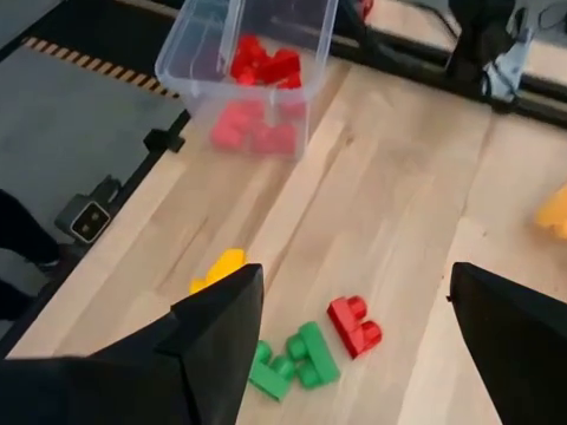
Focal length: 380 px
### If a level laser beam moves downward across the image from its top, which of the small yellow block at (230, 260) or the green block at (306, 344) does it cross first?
The small yellow block.

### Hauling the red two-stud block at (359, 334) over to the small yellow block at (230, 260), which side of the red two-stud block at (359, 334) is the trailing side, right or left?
Right.

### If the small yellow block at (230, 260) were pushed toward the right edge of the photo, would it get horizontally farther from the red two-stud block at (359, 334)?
No.

